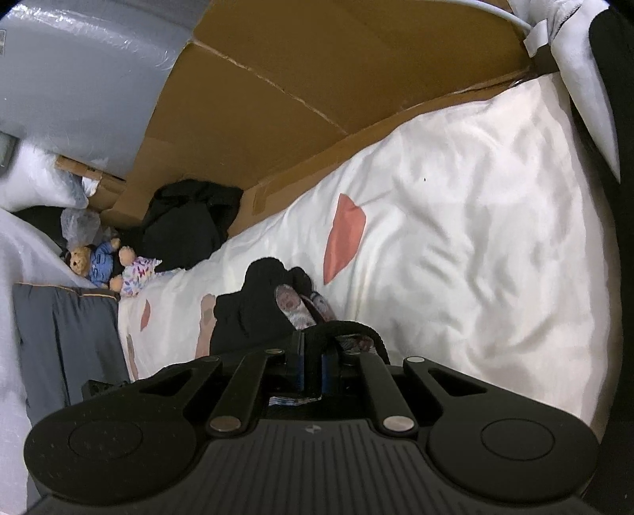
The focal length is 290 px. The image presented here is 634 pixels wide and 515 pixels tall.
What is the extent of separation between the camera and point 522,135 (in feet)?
0.470

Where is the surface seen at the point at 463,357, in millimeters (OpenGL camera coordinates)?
(89, -54, -155)

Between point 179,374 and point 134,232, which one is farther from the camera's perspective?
point 134,232

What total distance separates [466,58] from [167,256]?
23.97 inches

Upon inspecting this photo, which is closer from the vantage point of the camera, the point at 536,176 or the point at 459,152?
the point at 536,176

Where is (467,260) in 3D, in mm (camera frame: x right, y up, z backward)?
(97, 5, -169)

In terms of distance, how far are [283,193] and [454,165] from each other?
0.278 m

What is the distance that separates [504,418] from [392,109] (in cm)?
30.0

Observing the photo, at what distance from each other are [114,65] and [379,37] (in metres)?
0.383

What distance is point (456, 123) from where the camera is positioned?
17.5cm

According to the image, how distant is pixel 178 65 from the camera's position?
22.5 cm

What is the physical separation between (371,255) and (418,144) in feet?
0.316

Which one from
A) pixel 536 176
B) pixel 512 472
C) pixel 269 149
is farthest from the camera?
pixel 269 149

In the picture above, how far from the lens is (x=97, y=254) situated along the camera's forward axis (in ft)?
2.532

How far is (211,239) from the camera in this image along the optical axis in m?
0.509

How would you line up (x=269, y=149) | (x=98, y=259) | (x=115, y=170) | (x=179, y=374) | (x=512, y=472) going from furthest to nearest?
(x=98, y=259)
(x=115, y=170)
(x=269, y=149)
(x=179, y=374)
(x=512, y=472)

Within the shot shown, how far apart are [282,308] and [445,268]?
0.402 ft

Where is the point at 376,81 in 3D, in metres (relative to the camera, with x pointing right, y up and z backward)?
(0.058, 0.179, -0.235)

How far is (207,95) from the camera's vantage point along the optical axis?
0.278 metres

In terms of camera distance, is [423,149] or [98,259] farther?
[98,259]

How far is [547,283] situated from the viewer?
127 mm

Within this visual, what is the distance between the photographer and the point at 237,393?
0.068m

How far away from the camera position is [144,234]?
56.4 cm
